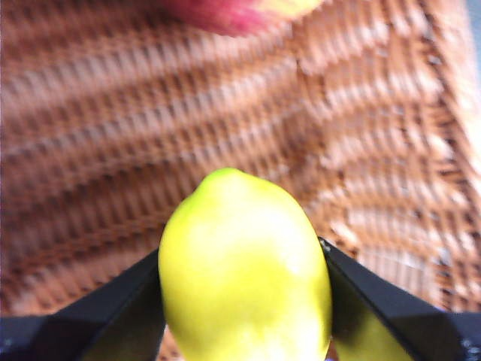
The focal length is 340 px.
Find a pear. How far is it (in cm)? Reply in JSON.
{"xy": [246, 287], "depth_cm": 8.4}
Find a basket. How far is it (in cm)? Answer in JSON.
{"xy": [348, 104], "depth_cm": 14.3}
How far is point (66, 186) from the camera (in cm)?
13.1
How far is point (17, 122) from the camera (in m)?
0.124
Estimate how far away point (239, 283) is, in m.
0.084
